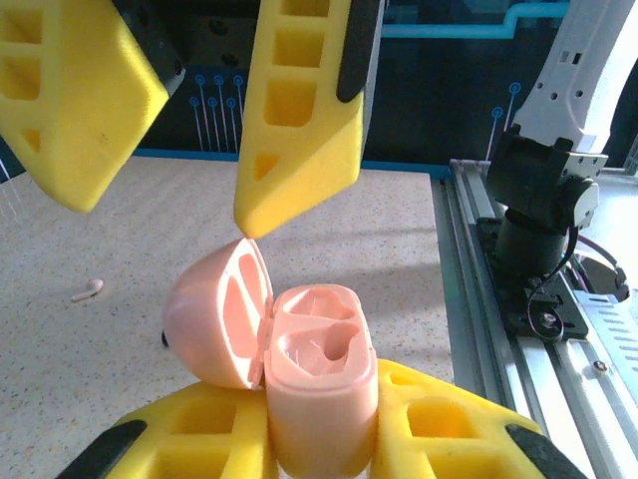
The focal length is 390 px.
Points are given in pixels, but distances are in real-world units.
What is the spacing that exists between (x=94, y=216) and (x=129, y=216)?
52 millimetres

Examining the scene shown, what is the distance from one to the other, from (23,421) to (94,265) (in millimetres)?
196

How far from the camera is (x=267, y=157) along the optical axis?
3.32 inches

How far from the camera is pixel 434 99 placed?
64.0 centimetres

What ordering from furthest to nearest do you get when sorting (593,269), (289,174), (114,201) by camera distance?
(114,201)
(593,269)
(289,174)

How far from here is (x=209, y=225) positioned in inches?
20.50

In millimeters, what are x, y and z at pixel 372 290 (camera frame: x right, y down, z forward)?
(55, 54, 403)

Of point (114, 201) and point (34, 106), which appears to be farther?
point (114, 201)

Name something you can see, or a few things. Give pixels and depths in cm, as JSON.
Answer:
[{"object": "charging case", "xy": [318, 363], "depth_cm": 7.5}]

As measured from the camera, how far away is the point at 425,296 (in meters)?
0.393

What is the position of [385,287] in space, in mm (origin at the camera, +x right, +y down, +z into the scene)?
(69, 51, 406)

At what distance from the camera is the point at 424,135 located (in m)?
0.673

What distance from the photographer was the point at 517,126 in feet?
1.142

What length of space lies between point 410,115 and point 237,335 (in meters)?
0.659

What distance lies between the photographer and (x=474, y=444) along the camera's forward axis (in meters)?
0.056

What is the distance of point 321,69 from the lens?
8.2cm

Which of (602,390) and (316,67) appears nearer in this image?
(316,67)

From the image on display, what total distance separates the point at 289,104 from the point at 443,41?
1.996 ft
